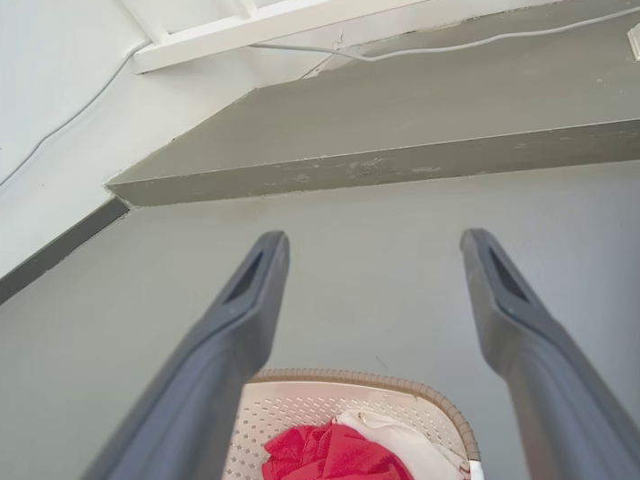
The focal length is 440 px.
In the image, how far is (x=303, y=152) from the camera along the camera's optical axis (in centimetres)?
71.0

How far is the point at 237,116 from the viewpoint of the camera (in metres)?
0.867

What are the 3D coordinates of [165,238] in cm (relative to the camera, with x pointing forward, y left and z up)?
(84.3, 28.3, 0.4)

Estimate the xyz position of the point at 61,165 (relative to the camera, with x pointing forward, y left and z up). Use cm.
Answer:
(84.1, 47.5, 13.9)

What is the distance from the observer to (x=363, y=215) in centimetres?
67.0

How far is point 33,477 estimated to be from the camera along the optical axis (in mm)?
640

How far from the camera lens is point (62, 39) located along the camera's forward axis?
723 millimetres

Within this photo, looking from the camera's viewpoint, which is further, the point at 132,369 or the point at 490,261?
the point at 132,369

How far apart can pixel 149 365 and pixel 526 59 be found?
724 mm

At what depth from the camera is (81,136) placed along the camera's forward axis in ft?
2.707

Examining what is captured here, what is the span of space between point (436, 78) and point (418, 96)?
0.049m

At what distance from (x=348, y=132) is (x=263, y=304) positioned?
633mm

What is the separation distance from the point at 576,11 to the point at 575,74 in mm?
173

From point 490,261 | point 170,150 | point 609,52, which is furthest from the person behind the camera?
point 170,150

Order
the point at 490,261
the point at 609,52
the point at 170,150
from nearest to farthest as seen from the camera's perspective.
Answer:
the point at 490,261 < the point at 609,52 < the point at 170,150

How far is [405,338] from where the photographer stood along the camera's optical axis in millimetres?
529

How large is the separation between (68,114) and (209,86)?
0.833 feet

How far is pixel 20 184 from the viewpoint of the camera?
827mm

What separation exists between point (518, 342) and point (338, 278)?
54.9cm

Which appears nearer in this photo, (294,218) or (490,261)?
(490,261)

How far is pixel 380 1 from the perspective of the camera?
1.884 feet

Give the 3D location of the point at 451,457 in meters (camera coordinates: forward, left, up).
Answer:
(0.398, -0.120, -0.195)
